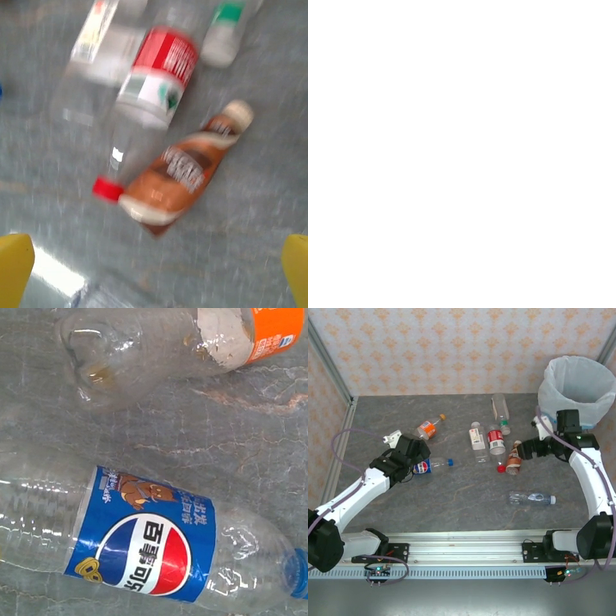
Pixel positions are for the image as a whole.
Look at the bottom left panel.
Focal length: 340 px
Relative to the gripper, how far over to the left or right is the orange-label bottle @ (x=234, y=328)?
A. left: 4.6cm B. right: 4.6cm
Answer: B. right: 4.6cm
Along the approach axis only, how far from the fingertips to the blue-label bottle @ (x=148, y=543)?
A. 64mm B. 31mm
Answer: A. 64mm
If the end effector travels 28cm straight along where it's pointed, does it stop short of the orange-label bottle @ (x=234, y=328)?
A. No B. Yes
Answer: A. No
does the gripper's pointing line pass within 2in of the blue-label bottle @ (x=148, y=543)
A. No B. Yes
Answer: A. No
